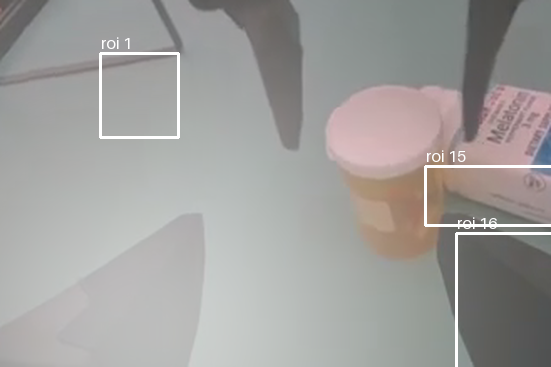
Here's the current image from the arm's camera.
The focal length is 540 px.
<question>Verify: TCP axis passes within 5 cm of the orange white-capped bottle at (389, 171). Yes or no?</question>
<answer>Yes.</answer>
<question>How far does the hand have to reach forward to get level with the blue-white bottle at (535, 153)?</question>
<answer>About 10.4 cm.</answer>
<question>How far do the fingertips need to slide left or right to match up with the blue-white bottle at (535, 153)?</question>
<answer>Right by 9.3 cm.</answer>
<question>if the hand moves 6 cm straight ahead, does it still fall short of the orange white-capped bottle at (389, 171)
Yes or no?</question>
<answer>Yes.</answer>
